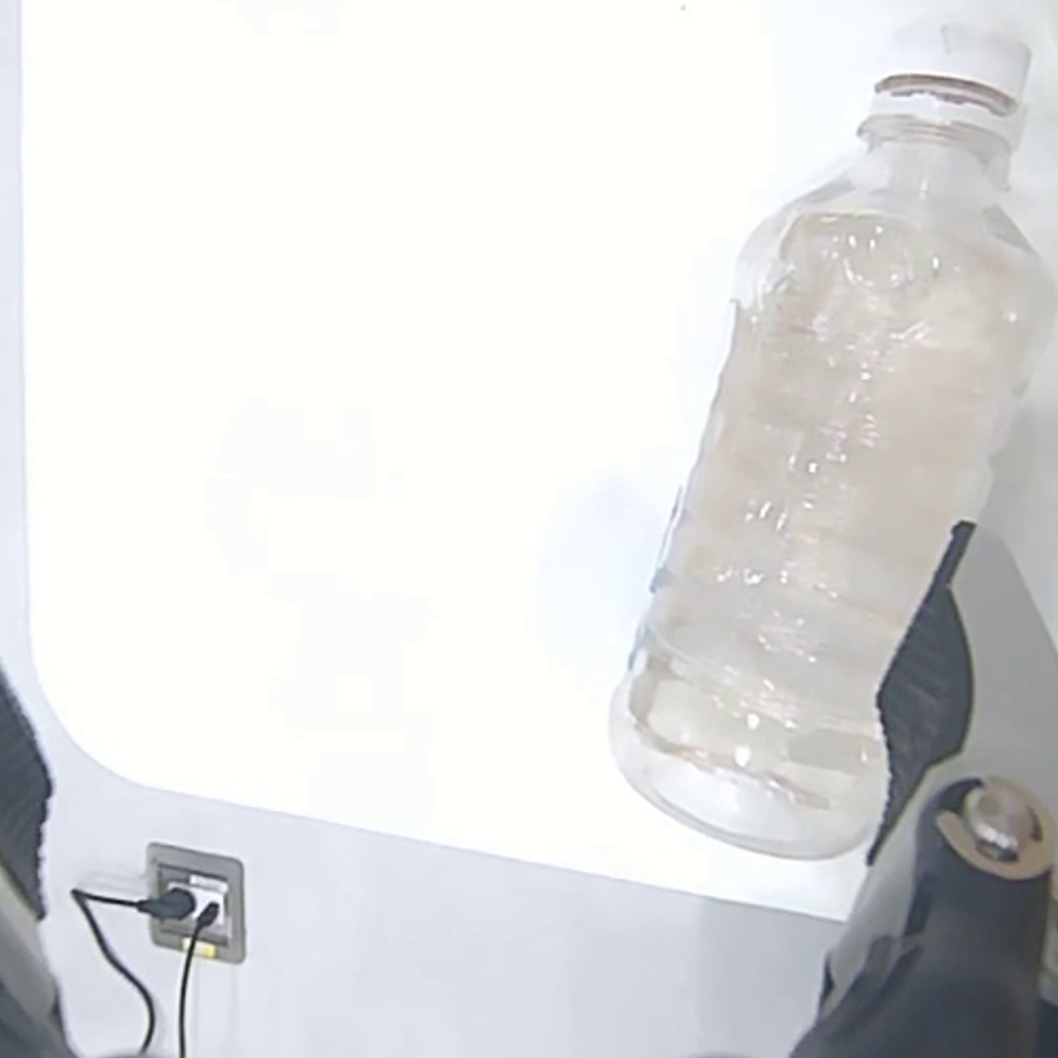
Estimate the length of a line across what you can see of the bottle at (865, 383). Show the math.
Real size ≈ 17.8 cm
Opposite edges: (710, 830), (987, 34)
Size in pixels = √((987 - 710)² + (830 - 34)²) = 843 px
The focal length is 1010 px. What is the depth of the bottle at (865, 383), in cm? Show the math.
Distance = focal length · real size / size in pixels = 1010 · 17.8 / 843 = 21.3 cm
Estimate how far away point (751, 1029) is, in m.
0.890
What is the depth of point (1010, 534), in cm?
24.9
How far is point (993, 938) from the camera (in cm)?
7.9
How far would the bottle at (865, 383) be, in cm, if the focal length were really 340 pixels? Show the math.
Distance = focal length · real size / size in pixels = 340 · 17.8 / 843 = 7.2 cm
